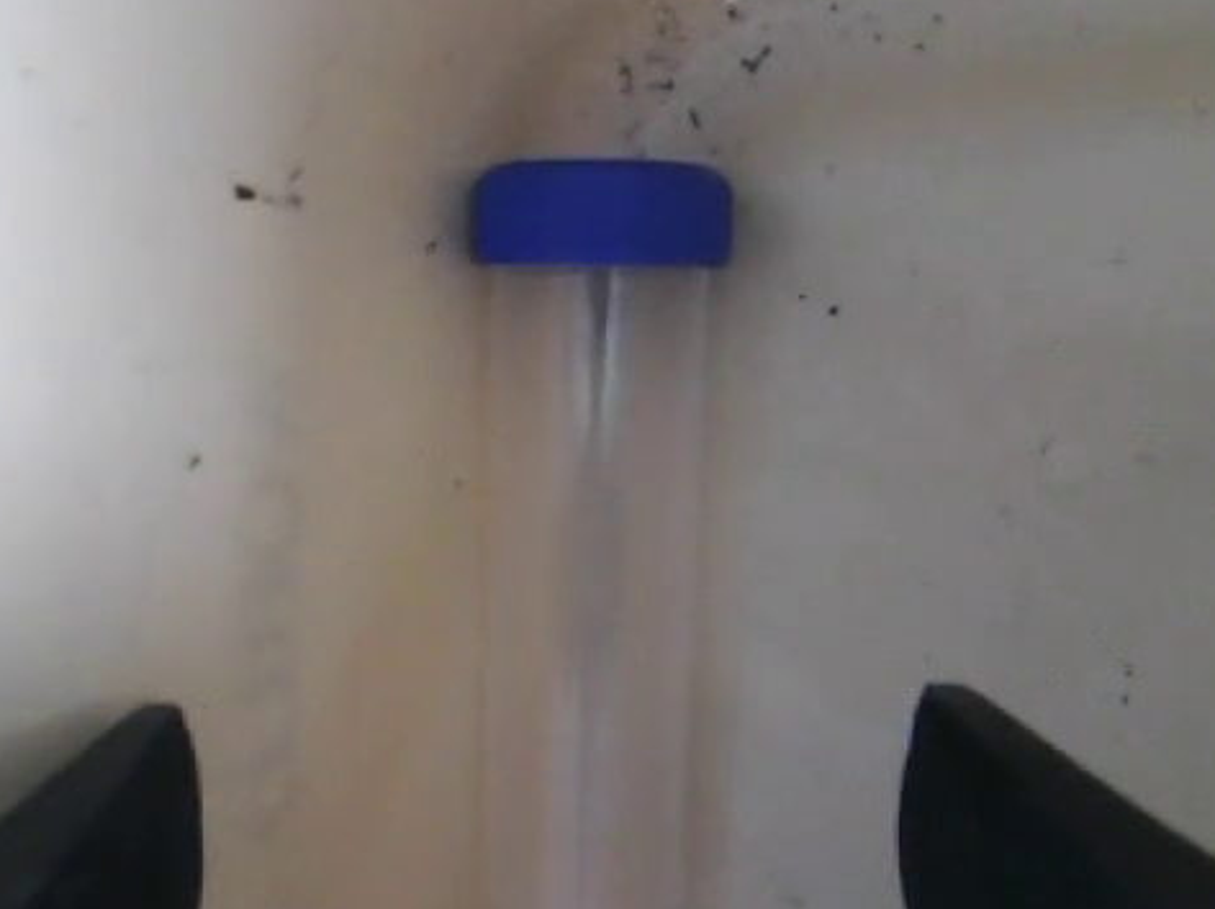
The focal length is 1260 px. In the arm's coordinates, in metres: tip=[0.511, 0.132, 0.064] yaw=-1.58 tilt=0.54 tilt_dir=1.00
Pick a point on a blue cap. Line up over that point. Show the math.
Blue cap: pixel (664, 201)
Going straight down, the gripper lands at: (734, 652)
Offset right in the picture ~ -0.004 m
Offset up in the picture ~ 0.059 m
Picture right, in the arm's axes = (cos(yaw), sin(yaw)) = (cos(-1.58), sin(-1.58)) = (-0.009, -1.000)
Picture up, in the arm's axes = (-sin(yaw), cos(yaw)) = (1.000, -0.009)
Move = offset right * picture right + offset up * picture up = -0.004 * (-0.009, -1.000) + 0.059 * (1.000, -0.009) = (0.059, 0.003) m
Goal = tip + move = (0.511, 0.132) + (0.059, 0.003) = (0.570, 0.135) m
Distance to move = sqrt(0.059**2 + 0.003**2) = 0.059 m
Lined up already (within 0.02 m)? 0.059 >= 0.02, so no
